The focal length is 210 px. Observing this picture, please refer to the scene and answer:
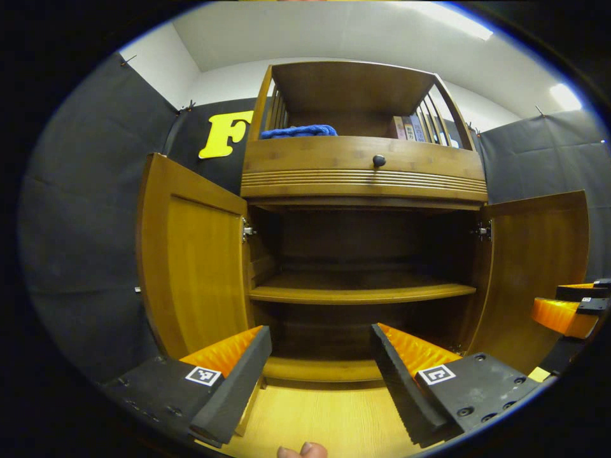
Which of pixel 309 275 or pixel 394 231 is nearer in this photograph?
pixel 309 275

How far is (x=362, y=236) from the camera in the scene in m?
0.73

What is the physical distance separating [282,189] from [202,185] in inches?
7.64

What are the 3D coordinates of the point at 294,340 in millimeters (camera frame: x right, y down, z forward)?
(-48, 493, 689)

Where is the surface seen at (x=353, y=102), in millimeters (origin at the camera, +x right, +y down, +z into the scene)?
(191, -609, 688)

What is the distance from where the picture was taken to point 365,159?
38.8 cm

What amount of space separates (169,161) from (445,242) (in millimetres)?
696

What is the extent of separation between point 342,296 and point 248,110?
3.538 ft

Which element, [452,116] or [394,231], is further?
[394,231]

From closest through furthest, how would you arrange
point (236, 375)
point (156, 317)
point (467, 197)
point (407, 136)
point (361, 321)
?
point (236, 375)
point (156, 317)
point (467, 197)
point (407, 136)
point (361, 321)

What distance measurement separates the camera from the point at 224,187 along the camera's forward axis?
0.85 metres

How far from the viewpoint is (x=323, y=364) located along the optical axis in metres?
0.51

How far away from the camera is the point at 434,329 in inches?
20.38

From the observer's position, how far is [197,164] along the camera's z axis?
33.57 inches

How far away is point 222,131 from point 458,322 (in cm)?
130.2

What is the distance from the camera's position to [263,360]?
11.0 centimetres

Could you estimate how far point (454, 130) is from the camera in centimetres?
87.3

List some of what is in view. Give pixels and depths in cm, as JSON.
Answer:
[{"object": "blue cloth", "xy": [298, 131], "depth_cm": 45.8}, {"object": "wooden shoe cabinet", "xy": [365, 175], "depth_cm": 38.5}]
